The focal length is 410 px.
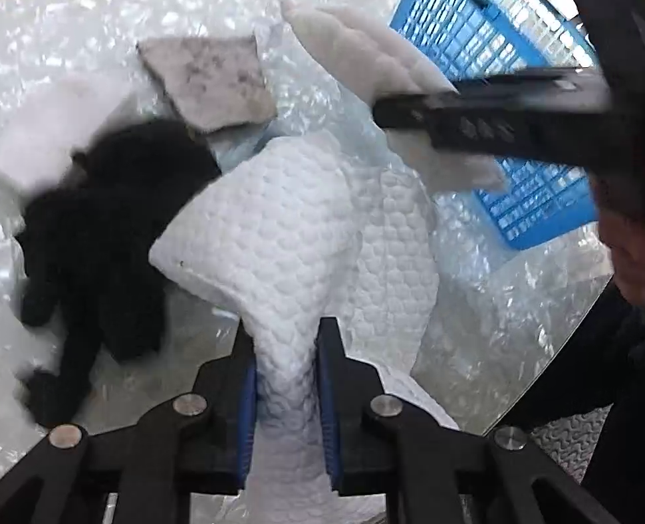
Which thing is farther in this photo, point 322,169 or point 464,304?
point 464,304

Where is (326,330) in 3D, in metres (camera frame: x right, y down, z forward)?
(0.001, 0.018, 0.107)

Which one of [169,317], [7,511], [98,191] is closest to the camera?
[7,511]

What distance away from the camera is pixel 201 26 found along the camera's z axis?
27.6 cm

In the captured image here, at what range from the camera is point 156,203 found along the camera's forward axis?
155 mm

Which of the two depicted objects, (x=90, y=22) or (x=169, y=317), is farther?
(x=90, y=22)

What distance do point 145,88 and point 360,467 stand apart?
10.14 inches

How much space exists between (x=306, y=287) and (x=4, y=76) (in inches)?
10.28

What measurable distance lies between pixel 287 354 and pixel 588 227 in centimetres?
43.6

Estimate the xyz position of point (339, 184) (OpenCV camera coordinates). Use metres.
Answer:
(0.005, -0.024, 0.125)

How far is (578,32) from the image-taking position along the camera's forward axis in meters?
0.276

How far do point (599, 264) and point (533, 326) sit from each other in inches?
6.48

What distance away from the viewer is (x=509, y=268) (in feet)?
1.014

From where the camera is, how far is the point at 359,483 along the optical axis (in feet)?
0.227

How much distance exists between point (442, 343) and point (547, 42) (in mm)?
291

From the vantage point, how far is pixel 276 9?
319 mm

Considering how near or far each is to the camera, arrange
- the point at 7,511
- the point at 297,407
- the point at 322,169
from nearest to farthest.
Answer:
the point at 7,511 < the point at 297,407 < the point at 322,169

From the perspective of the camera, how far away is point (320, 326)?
4.32 inches

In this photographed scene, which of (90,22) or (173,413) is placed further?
(90,22)

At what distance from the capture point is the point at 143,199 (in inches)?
6.02

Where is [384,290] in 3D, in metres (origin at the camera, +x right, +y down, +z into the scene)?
(0.022, 0.010, 0.142)

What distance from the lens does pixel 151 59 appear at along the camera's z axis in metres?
0.234

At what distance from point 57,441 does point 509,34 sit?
277mm
